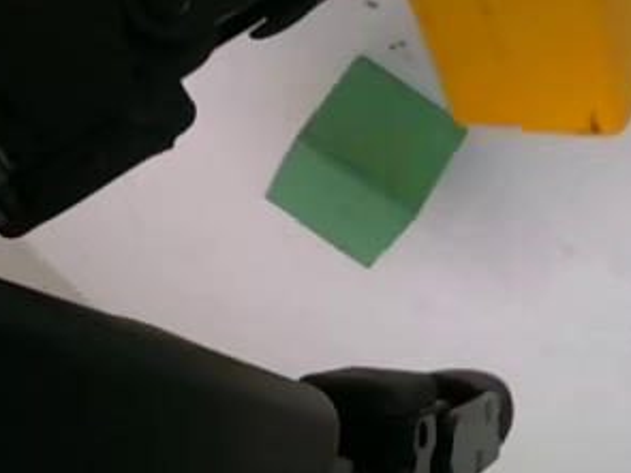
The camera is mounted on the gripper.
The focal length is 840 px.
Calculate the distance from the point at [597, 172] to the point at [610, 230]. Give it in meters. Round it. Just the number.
0.03
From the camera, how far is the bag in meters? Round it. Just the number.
not found
